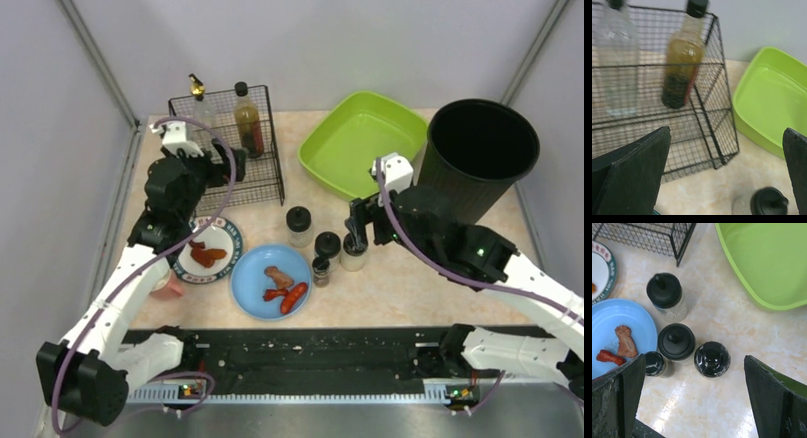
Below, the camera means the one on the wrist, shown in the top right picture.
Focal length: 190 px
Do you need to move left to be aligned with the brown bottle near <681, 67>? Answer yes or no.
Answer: Yes
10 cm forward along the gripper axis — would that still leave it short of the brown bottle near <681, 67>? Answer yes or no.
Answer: Yes
